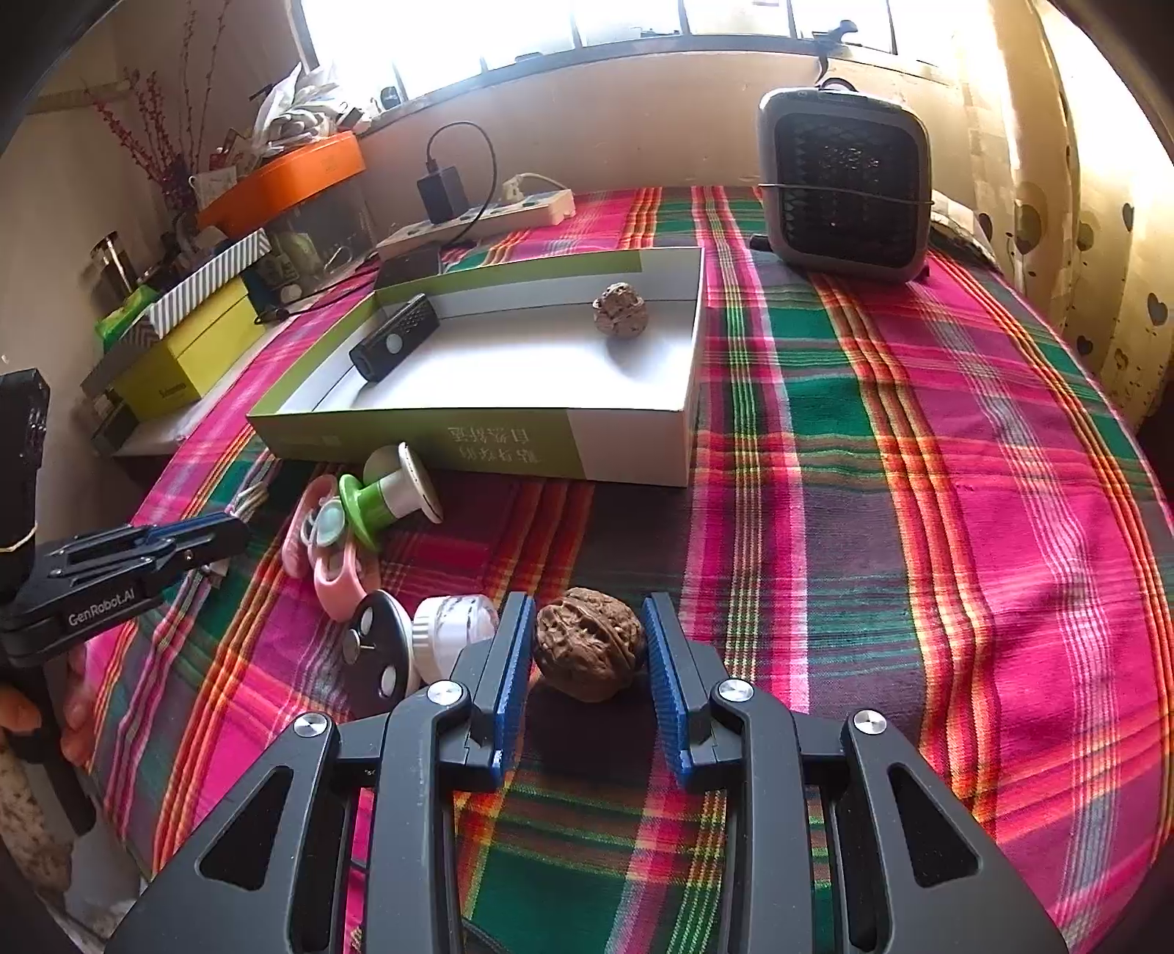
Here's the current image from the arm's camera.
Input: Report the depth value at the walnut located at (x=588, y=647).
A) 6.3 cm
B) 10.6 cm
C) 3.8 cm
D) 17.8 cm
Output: B
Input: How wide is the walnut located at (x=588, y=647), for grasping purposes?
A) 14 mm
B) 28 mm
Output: B
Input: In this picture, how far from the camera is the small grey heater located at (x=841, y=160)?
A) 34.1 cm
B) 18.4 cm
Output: B
